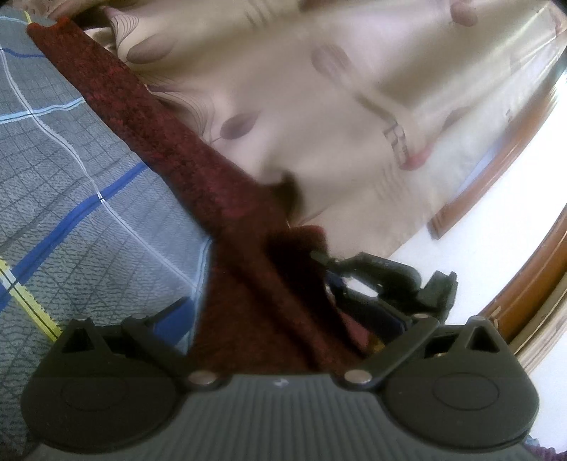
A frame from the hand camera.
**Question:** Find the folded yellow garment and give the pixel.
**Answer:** I'd need a view that shows the folded yellow garment, and this one doesn't.

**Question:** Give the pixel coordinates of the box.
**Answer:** I don't see any box in this image.

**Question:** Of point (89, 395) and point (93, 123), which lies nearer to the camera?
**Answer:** Point (89, 395).

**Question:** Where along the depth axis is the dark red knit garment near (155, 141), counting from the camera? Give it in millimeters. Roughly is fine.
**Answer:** 257mm.

